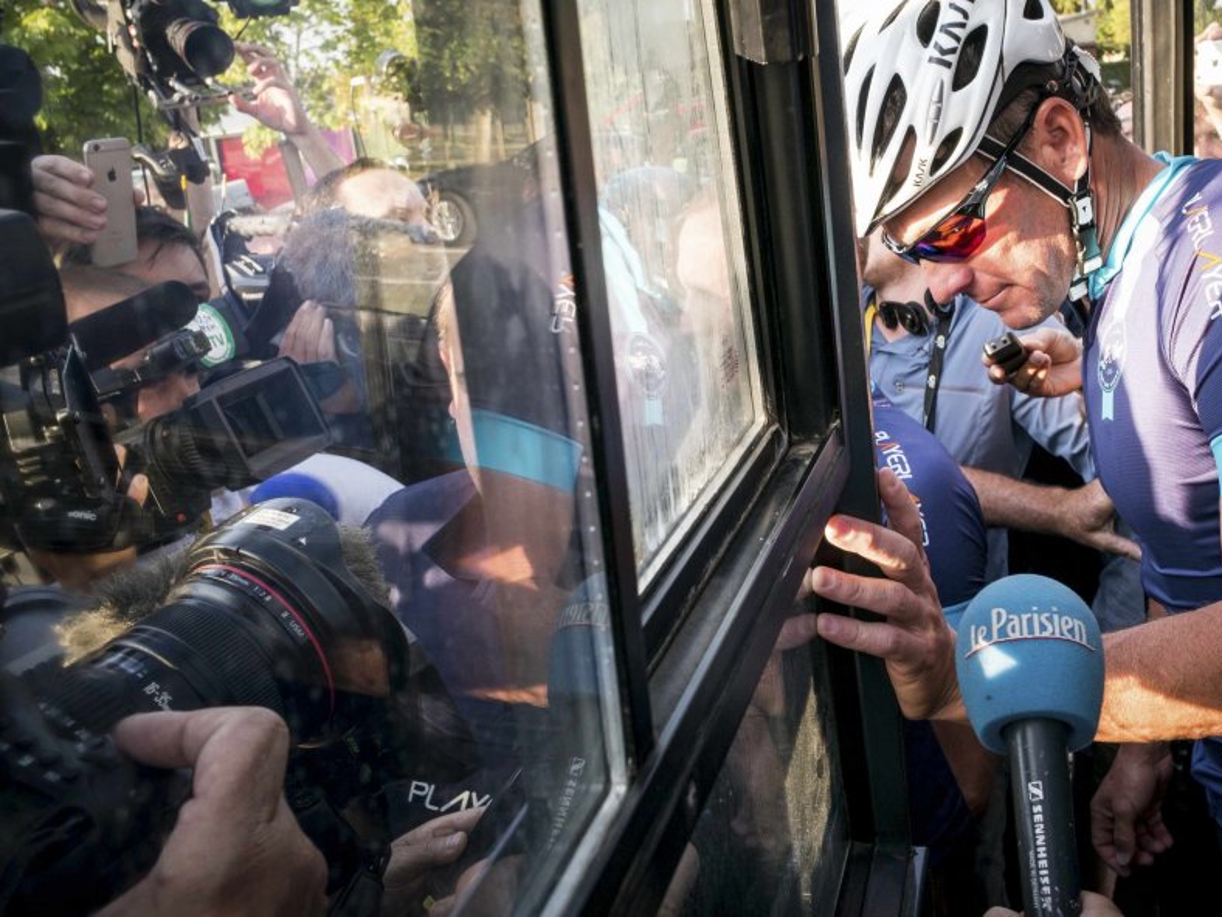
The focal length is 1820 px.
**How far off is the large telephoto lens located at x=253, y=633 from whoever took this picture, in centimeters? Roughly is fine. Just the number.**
82

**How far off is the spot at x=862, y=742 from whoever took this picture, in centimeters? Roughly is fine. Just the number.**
153

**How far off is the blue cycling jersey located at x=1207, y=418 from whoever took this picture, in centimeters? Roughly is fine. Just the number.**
144

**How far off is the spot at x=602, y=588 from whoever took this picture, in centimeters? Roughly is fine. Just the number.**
90

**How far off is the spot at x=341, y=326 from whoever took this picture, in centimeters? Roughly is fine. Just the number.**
89

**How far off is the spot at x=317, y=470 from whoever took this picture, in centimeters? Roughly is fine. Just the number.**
91

